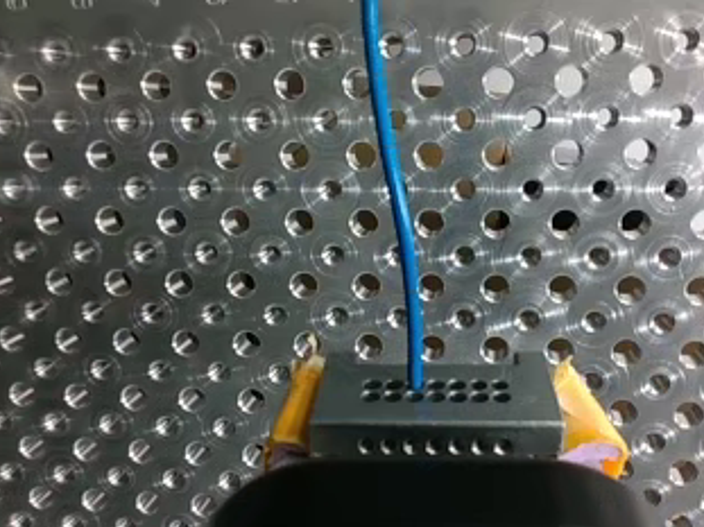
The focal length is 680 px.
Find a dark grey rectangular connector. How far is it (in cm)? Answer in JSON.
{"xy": [485, 408], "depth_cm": 10.9}
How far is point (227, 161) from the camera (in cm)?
20.7
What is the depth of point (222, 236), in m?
0.211
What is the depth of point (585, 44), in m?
0.187
